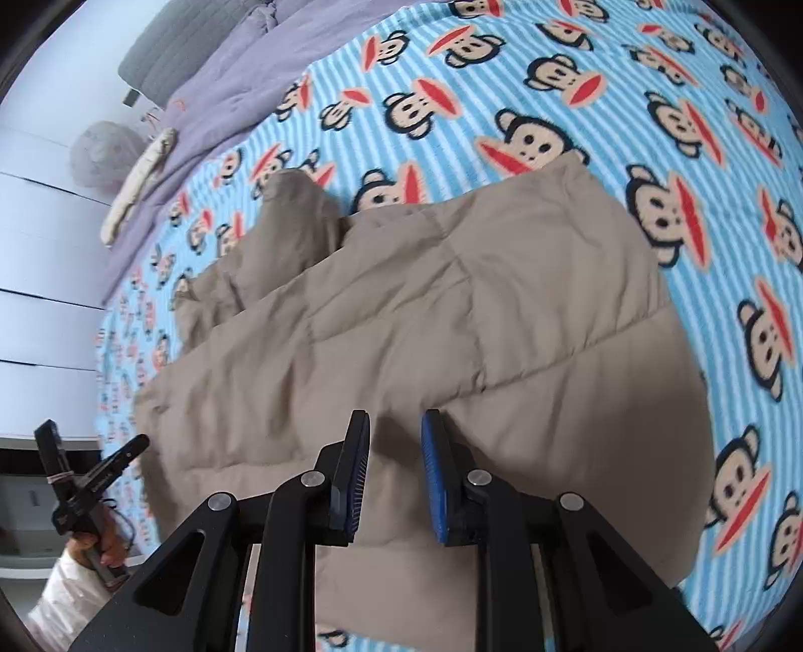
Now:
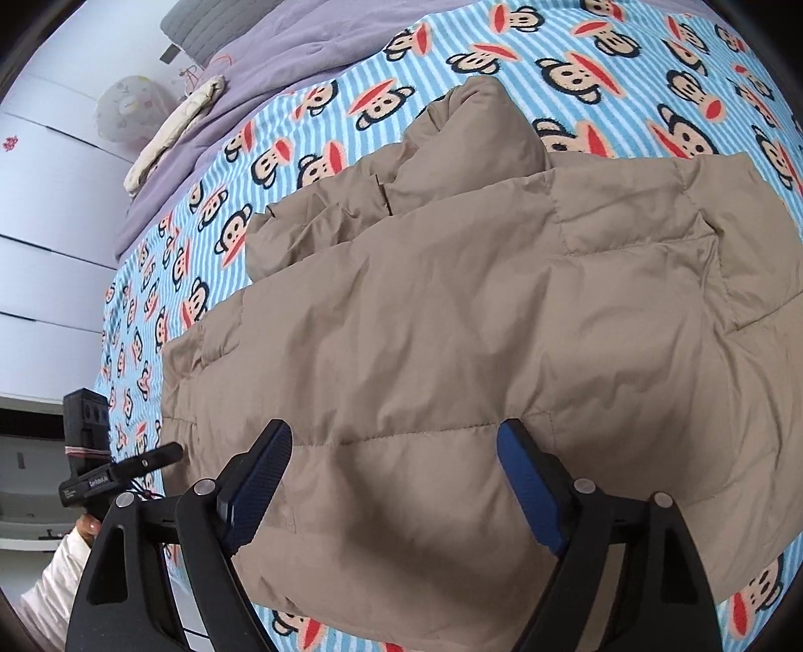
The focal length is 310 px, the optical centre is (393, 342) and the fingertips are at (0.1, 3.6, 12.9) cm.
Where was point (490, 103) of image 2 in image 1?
[269, 208]
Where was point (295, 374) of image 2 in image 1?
[193, 428]
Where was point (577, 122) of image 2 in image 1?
[400, 165]
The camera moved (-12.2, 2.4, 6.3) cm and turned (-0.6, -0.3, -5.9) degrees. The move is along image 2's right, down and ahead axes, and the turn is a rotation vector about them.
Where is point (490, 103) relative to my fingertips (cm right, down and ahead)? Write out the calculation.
In image 1: (269, 208)
Lens distortion: too large to triangulate
Estimated depth ≈ 12.3 cm
Right of the camera ≈ 5.2 cm
Down from the camera ≈ -12.9 cm
From the fingertips = (right, down, depth) - fingertips = (5.2, -12.9, 12.3) - (0.1, 3.6, 12.9) = (5.1, -16.5, -0.6) cm
Between the fingers? no
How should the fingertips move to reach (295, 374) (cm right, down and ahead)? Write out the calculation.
In image 1: (193, 428)
Lens distortion: too large to triangulate
Estimated depth ≈ 15.1 cm
Right of the camera = (x - centre x) · depth / focal length = (295 - 393) · 15.1 / 310 = -4.8 cm
Down from the camera = (y - centre y) · depth / focal length = (374 - 342) · 15.1 / 310 = 1.6 cm
From the fingertips = (right, down, depth) - fingertips = (-4.8, 1.6, 15.1) - (0.1, 3.6, 12.9) = (-4.9, -2.0, 2.2) cm
Between the fingers? no
